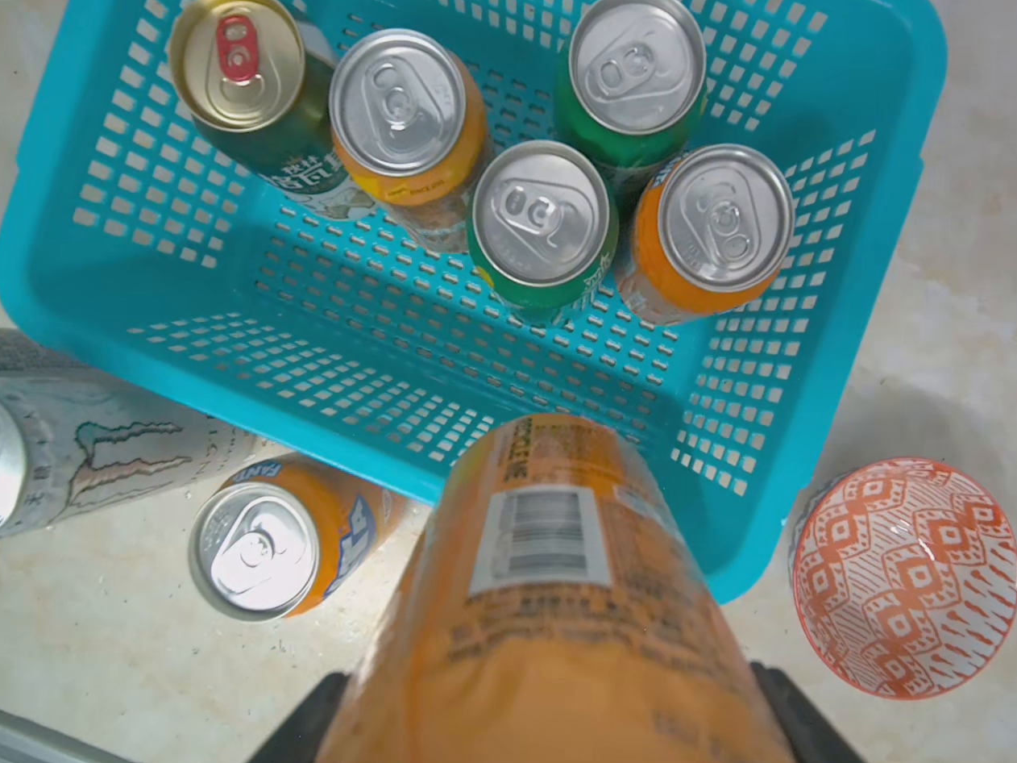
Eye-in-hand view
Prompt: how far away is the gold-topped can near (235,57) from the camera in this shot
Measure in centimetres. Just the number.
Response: 21.0

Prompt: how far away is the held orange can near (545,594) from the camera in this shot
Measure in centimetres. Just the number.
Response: 6.9

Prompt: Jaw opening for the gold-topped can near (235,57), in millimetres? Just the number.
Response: 55

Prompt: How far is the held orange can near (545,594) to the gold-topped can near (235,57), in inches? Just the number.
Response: 9.2

